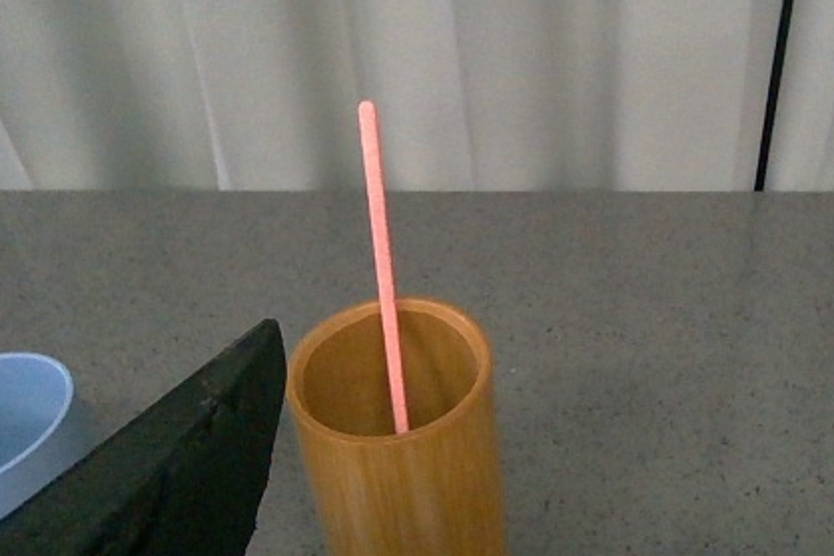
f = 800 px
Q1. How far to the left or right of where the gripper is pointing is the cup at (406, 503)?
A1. left: 5.3cm

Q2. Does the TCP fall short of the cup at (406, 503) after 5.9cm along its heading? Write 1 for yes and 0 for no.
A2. 1

